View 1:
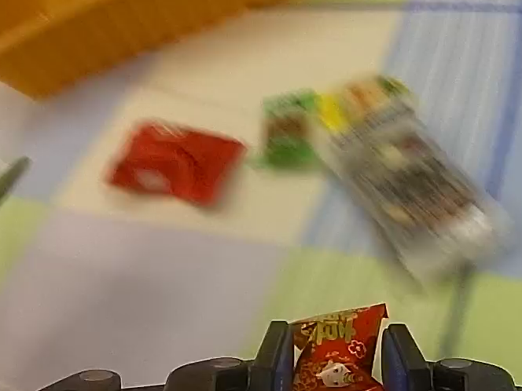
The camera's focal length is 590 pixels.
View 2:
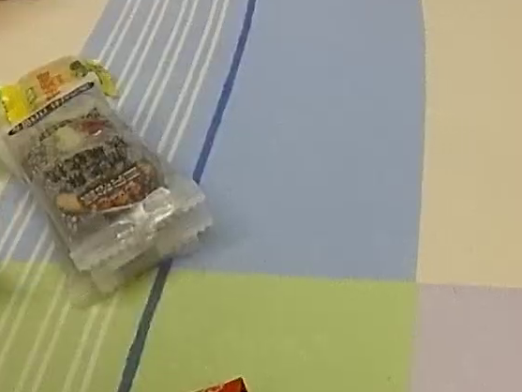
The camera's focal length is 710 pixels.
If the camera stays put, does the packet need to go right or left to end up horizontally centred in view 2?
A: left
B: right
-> B
